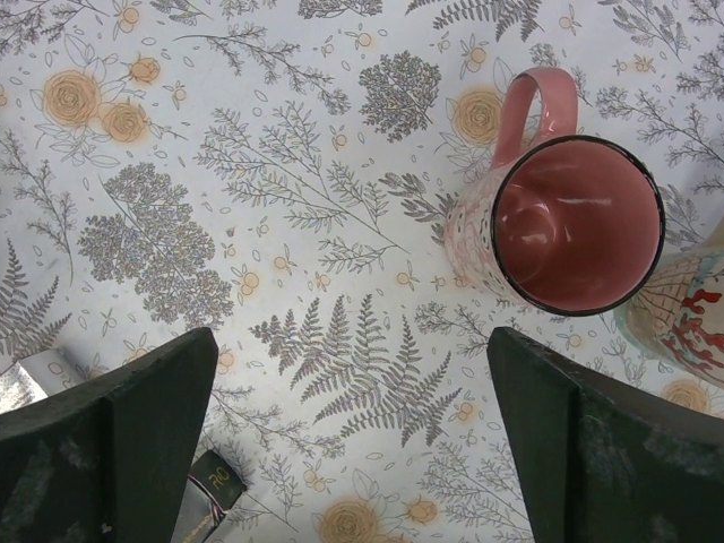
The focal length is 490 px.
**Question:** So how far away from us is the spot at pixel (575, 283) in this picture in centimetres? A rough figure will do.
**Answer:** 29 cm

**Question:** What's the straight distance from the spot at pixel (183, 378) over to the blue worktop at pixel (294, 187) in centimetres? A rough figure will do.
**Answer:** I can't spot any blue worktop.

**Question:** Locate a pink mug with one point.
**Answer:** (577, 221)

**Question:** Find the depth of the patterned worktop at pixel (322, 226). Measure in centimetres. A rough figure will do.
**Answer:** 35 cm

